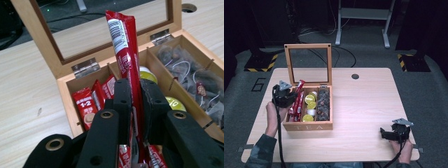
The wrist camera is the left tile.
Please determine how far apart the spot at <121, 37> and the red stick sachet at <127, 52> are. Roughly 0.6 inches.
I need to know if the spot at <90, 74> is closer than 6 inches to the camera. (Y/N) N.
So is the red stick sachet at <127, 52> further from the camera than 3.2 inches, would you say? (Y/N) Y.
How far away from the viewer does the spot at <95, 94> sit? Roughly 8.6 inches.
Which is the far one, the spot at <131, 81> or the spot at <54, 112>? The spot at <54, 112>.
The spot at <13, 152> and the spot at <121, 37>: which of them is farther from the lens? The spot at <13, 152>.
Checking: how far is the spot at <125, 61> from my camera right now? Roughly 4.2 inches.
